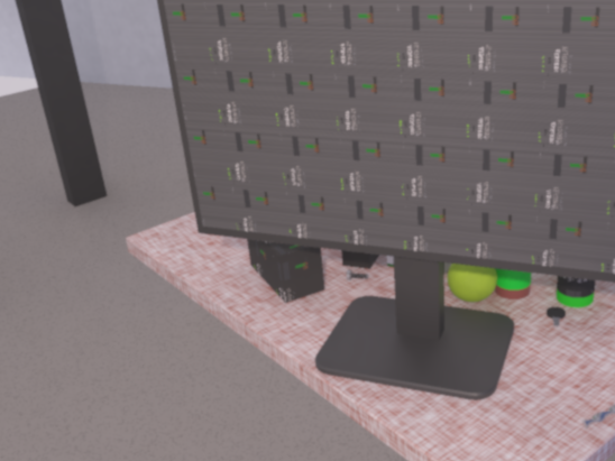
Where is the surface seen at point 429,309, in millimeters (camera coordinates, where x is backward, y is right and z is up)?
(-928, 147, -95)

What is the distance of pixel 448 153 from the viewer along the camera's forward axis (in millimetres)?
816

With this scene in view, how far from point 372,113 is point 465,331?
1.004 feet

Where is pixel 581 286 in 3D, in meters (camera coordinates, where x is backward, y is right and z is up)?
(-0.978, 0.352, -0.072)

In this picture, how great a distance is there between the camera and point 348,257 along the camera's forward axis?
3.731 ft

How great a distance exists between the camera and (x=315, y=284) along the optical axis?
1.080 metres

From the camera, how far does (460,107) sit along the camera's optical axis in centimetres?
78.8

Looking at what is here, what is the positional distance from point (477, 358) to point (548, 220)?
0.643 feet

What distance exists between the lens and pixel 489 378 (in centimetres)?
86.7

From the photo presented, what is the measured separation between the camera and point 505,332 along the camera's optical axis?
94.3cm

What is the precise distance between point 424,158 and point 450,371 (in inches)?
9.83

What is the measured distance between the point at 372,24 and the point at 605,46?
0.747 feet

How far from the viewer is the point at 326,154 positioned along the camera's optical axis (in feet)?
2.872

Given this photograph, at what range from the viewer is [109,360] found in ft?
7.685
